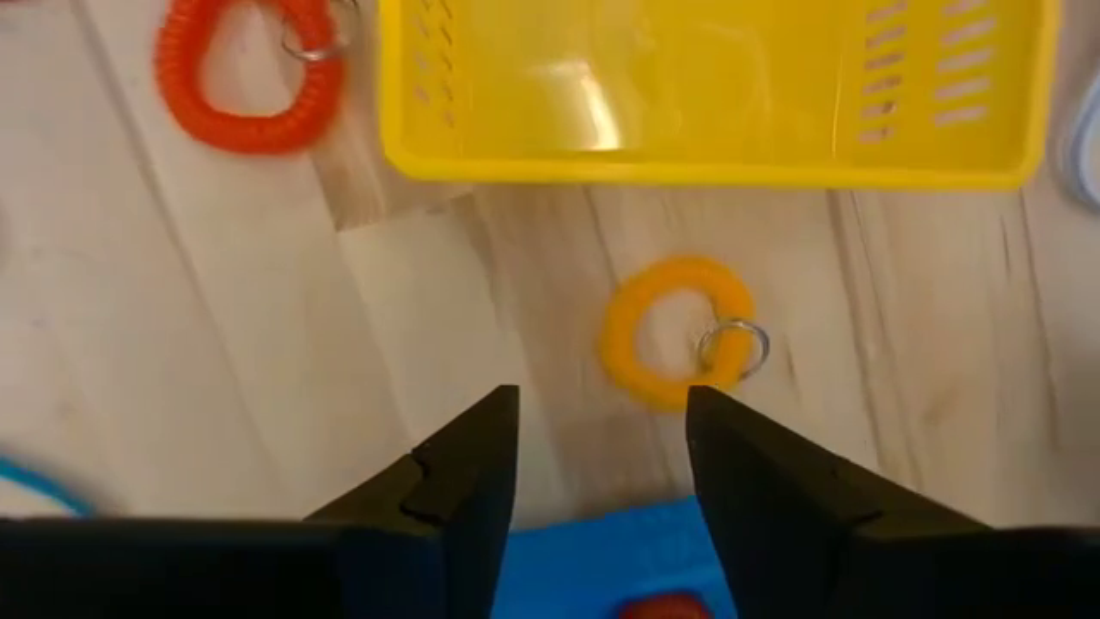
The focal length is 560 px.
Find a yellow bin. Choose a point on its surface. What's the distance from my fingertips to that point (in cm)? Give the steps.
Where the fingertips would meet: pixel (605, 408), depth ≈ 10.9 cm
Yellow bin: pixel (834, 93), depth ≈ 17.9 cm
Ahead = object depth - fingertip depth = 17.9 - 10.9 = 7.0 cm
Right of the fingertips ≈ 8.1 cm
Down from the fingertips ≈ -8.9 cm
Straight-line distance = sqrt(ahead^2 + right^2 + down^2) = sqrt(7.0^2 + 8.1^2 + (-8.9)^2) = 13.9 cm
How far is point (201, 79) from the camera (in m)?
0.16
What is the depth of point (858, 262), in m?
0.19
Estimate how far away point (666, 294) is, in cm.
18.5
